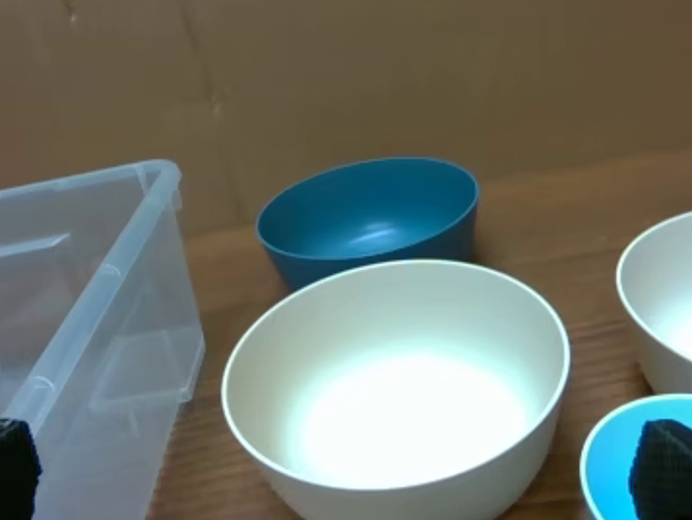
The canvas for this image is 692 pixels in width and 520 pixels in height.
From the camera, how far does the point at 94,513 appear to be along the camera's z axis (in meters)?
0.268

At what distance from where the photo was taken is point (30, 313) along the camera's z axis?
461mm

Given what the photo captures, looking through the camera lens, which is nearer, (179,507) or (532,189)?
(179,507)

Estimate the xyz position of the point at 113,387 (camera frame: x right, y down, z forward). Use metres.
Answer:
(-0.110, 0.060, 0.296)

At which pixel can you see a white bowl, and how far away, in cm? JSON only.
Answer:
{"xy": [388, 394], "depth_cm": 37.7}

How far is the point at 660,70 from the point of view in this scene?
574 millimetres

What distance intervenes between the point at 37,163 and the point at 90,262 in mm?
222

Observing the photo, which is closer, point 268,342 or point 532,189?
point 268,342

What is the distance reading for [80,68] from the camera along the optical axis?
0.564 meters

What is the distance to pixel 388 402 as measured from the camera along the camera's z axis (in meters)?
0.373

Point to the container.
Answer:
[99, 268]

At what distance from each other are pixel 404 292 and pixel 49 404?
8.61 inches

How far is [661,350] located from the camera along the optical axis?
287 millimetres

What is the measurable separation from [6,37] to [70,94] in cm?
7.2

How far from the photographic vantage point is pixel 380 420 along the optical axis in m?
0.363

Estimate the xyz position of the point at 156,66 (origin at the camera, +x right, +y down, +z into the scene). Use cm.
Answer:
(-17.6, -17.8, 56.6)

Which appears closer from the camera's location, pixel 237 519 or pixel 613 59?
pixel 237 519

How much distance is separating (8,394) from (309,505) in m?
0.292

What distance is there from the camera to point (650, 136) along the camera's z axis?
60.4 cm
